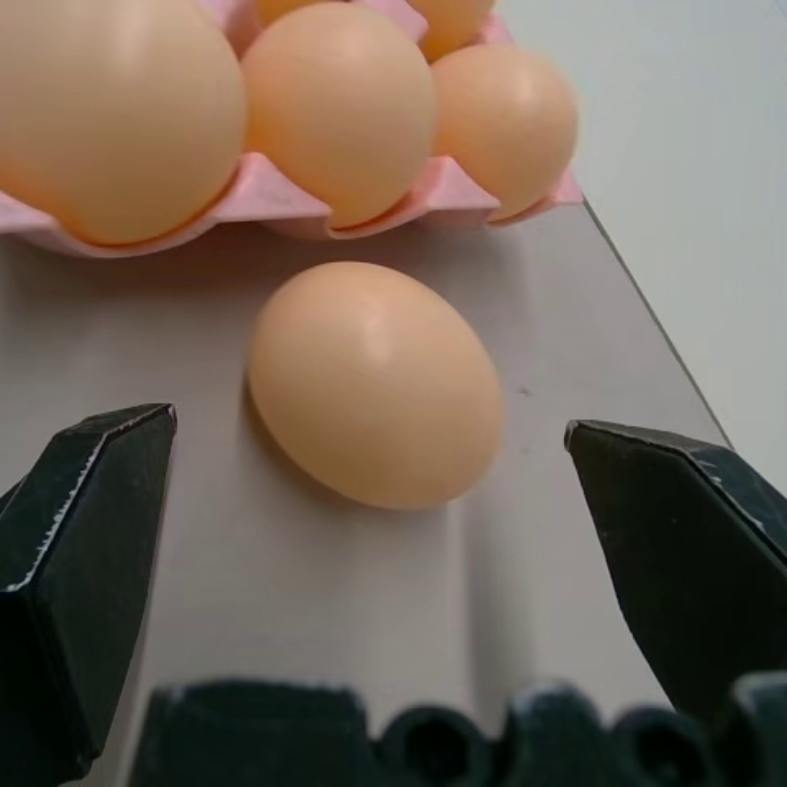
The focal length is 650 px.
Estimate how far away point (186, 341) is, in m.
0.12
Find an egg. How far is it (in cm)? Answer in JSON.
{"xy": [376, 389], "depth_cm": 10.5}
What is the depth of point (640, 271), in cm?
21.0
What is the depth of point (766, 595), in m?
0.06
